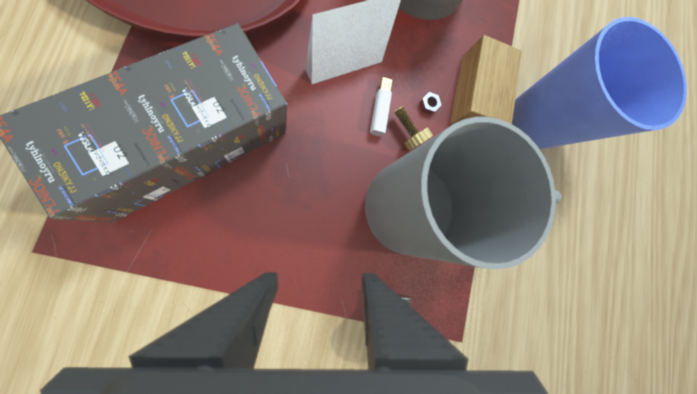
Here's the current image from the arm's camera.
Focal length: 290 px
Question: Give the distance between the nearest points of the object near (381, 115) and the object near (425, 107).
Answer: approximately 3 cm

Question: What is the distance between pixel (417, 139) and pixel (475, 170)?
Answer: approximately 5 cm

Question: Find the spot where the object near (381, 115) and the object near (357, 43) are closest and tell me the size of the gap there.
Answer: approximately 2 cm

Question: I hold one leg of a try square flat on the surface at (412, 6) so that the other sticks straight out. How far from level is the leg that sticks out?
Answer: approximately 0 deg

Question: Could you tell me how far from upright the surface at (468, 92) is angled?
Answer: approximately 0 deg

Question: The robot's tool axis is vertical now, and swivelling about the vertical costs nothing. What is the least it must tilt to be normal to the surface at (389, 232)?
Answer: approximately 90 deg

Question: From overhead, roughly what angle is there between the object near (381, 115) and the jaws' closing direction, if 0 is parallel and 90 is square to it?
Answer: approximately 80 deg

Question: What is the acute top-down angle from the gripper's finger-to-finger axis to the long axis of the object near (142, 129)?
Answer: approximately 33 deg

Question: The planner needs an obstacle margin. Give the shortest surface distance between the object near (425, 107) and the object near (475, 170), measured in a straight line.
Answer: approximately 5 cm

